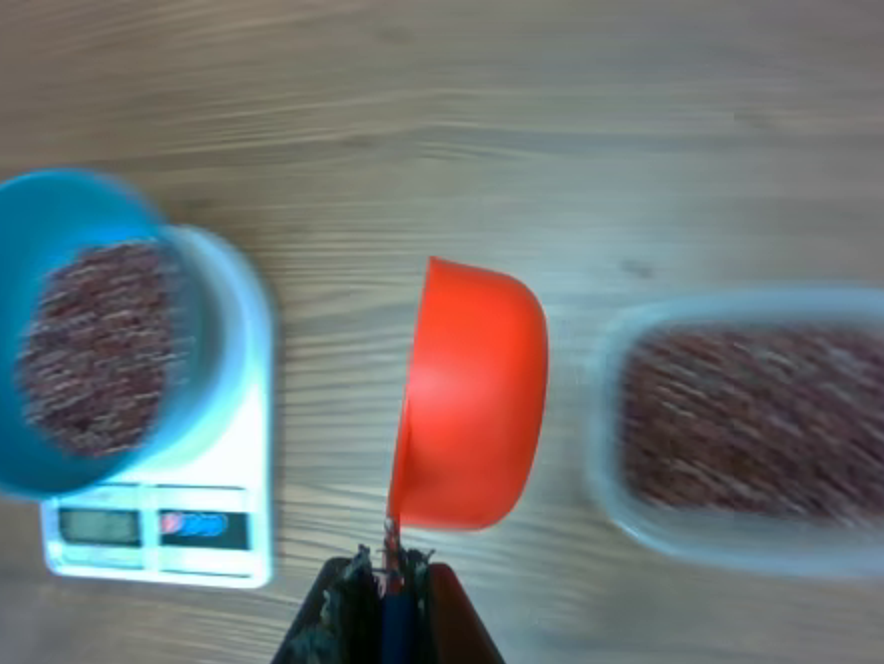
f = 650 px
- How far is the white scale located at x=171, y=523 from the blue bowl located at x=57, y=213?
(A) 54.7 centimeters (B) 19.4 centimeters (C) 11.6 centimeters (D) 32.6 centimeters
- B
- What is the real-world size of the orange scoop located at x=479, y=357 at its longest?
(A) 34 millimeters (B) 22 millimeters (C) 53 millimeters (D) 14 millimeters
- C
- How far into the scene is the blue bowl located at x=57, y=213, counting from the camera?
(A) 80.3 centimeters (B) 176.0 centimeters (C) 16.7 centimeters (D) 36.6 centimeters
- D
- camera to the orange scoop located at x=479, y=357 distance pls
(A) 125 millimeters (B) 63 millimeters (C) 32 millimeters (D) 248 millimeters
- A
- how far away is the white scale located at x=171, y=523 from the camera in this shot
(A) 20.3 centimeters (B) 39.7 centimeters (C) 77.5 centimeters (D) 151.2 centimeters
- B
